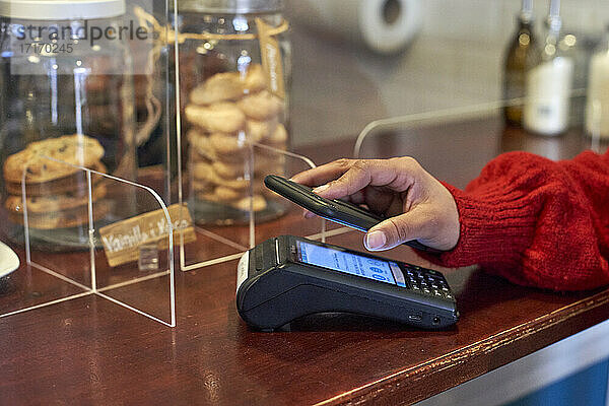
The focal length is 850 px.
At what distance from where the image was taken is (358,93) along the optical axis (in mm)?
1392

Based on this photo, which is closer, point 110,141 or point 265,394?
point 265,394

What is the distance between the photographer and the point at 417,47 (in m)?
1.44

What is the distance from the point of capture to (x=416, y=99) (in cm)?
147

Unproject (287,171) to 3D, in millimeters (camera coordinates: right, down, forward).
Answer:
(-19, -36, 943)

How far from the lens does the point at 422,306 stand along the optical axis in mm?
707

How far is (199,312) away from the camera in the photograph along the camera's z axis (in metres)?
0.76

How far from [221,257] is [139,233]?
0.12 meters

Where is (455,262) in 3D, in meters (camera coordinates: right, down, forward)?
(0.14, 0.05, 0.77)

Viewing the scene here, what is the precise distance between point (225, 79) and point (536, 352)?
1.53 feet

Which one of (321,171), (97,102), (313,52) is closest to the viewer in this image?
(321,171)

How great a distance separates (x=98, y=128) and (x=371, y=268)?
1.12 ft

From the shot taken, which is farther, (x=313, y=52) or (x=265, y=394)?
(x=313, y=52)

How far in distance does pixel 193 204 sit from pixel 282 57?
21cm

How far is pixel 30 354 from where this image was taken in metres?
0.68

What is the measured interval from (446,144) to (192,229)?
587 millimetres

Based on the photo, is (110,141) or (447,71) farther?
(447,71)

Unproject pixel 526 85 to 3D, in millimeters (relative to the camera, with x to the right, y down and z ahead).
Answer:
(376, -199, 1437)

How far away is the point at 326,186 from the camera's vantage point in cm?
70

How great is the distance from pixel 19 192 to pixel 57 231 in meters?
0.05

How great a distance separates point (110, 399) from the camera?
608mm

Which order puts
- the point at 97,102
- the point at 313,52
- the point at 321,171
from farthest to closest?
the point at 313,52
the point at 97,102
the point at 321,171

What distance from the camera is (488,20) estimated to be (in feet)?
5.00
